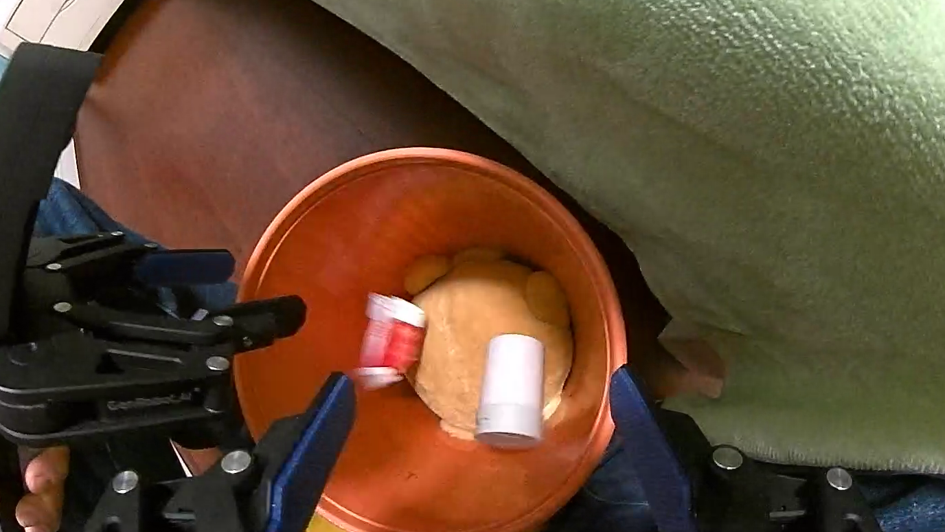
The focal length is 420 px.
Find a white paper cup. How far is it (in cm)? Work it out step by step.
Location: (512, 389)
Opposite edges: (508, 445), (513, 334)
Size in pixels = √((513 − 508)² + (445 − 334)²) = 111 px
Physical size ≈ 8.5 cm
Depth = focal length × physical size / size in pixels = 420 × 8.5 / 111 = 32.2 cm
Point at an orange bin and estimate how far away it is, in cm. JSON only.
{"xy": [315, 245], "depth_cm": 27.4}
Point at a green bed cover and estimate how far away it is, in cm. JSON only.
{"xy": [719, 33], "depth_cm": 7.4}
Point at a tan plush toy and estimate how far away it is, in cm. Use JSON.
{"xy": [472, 335], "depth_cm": 36.5}
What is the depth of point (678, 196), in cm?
14.7
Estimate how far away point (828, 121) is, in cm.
6.5
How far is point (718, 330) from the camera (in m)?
0.216
